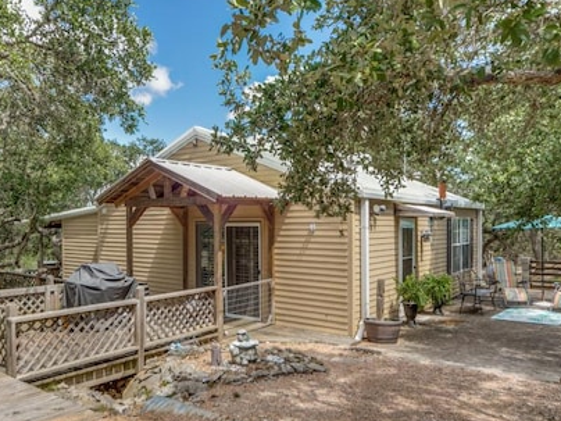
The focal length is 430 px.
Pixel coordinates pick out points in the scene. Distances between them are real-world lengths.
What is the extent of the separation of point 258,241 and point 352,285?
7.50 feet

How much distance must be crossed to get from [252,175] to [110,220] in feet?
14.9

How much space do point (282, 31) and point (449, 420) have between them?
441 centimetres

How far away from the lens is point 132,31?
855cm

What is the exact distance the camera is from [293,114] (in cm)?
471

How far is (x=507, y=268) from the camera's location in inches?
501

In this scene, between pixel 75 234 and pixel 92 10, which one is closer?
pixel 92 10

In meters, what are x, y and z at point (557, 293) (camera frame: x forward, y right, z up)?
(11.56, 6.75, -2.09)

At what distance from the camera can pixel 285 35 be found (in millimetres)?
4301

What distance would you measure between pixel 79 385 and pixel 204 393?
6.96 ft

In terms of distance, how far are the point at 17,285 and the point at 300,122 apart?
409 inches

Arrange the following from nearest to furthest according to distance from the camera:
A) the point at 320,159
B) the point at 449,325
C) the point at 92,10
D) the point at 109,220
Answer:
the point at 320,159 < the point at 92,10 < the point at 449,325 < the point at 109,220

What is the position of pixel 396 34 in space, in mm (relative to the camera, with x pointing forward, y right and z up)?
(3546, 880, 1371)

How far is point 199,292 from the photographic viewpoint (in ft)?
25.8

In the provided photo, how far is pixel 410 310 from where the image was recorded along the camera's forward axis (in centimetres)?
964

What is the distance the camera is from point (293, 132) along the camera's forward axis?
4785 millimetres

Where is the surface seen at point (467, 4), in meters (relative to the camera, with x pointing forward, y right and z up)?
(2.56, 1.01, 1.13)

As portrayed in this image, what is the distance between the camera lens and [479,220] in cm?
1520

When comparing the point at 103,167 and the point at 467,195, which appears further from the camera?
the point at 467,195

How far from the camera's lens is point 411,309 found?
31.6 ft

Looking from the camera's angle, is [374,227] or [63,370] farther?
[374,227]

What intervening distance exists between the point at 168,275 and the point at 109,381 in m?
4.27

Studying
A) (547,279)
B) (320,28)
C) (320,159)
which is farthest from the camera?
(547,279)
